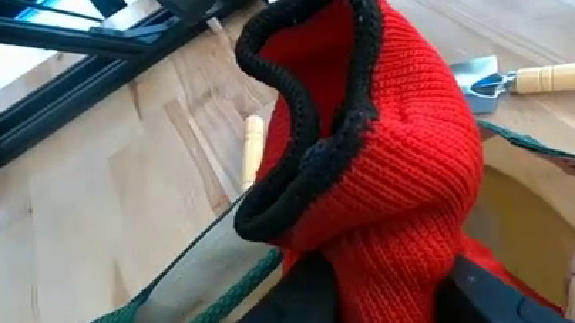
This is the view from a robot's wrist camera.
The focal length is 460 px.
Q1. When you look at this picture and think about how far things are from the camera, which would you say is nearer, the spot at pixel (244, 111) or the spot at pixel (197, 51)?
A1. The spot at pixel (244, 111)

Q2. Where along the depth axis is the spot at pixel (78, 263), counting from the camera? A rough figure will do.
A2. 40 cm

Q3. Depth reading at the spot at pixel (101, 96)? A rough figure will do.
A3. 55 cm

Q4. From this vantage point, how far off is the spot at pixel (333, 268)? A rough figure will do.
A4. 9 cm

